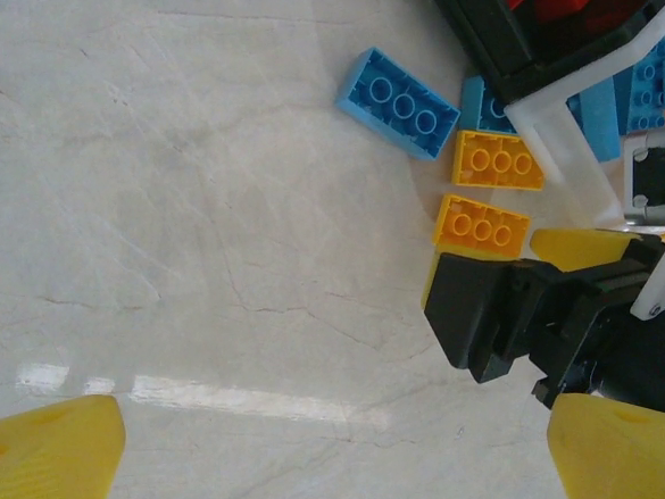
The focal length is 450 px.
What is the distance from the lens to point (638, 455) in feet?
0.222

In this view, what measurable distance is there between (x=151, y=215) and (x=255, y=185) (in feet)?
0.186

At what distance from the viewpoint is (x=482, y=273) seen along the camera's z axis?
19.7 centimetres

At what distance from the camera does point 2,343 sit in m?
0.223

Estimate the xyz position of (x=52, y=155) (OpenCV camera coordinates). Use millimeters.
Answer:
(-135, -46, 214)

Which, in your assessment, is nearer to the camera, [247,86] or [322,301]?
[247,86]

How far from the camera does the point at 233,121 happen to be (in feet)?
0.780

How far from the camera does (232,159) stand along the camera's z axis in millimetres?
242

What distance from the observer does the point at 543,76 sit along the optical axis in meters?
0.235

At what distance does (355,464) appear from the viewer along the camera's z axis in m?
0.308

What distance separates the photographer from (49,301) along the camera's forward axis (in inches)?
8.91

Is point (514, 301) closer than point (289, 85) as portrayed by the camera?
Yes

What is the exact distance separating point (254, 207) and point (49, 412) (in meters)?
0.177

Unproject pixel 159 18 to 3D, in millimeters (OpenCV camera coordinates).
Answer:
(-85, -113, 217)

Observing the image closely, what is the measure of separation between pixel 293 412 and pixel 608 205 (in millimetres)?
237

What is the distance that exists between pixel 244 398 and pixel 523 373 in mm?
212

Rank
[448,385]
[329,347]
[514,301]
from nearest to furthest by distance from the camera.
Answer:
[514,301]
[329,347]
[448,385]
